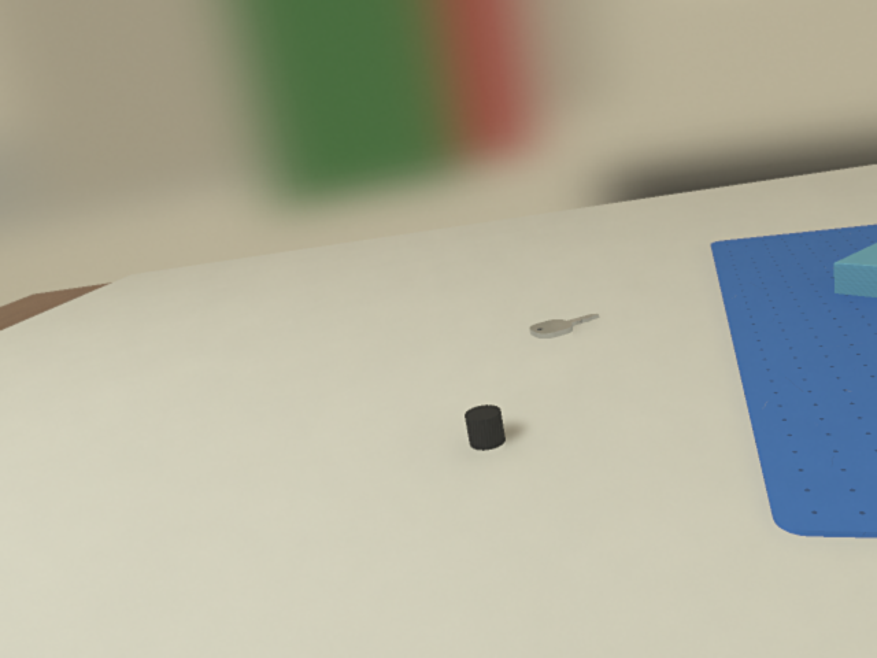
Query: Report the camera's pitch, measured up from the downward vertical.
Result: approx. 73°
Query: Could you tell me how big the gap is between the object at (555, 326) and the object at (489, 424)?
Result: approx. 12.4 cm
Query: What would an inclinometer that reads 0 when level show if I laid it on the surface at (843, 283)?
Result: approx. 90°
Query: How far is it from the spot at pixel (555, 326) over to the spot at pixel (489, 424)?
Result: approx. 15.0 cm
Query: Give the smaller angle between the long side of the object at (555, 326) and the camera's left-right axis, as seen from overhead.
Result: approx. 19°
